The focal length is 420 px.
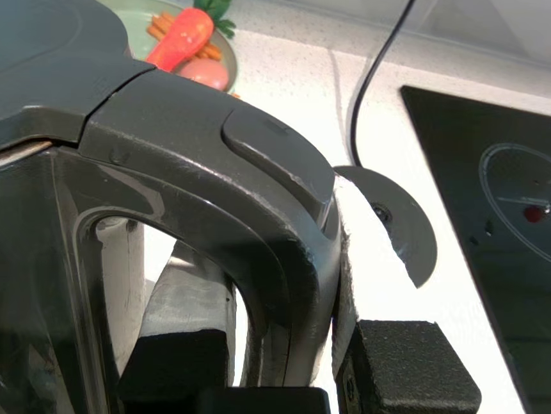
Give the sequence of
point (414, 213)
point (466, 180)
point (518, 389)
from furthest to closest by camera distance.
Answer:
1. point (466, 180)
2. point (414, 213)
3. point (518, 389)

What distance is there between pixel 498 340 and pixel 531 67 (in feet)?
1.620

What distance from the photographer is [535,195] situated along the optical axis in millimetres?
547

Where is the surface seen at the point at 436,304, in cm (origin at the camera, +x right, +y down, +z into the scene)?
(14.8, 9.1, 40.0)

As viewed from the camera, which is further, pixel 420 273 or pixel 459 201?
pixel 459 201

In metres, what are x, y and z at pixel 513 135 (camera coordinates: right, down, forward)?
(0.331, -0.100, 0.611)

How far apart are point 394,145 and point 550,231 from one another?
206 millimetres

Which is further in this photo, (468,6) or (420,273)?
(468,6)

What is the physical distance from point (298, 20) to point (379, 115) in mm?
173

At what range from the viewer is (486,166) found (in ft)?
1.793

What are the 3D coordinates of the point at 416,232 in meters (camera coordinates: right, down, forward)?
(0.138, 0.025, 0.425)

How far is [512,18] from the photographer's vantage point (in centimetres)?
62.5

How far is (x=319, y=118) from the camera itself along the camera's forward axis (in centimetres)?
50.6

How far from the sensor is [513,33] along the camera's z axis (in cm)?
64.8

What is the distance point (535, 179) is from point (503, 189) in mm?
70

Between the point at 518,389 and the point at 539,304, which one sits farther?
the point at 539,304

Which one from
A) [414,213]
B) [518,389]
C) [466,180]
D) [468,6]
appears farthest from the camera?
[468,6]

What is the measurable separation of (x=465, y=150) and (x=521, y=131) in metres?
0.134

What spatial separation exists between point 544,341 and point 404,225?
0.169 m

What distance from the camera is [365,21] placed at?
598 mm

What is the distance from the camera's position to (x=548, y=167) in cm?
59.3

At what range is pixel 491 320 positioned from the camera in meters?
0.411

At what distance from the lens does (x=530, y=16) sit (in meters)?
0.627
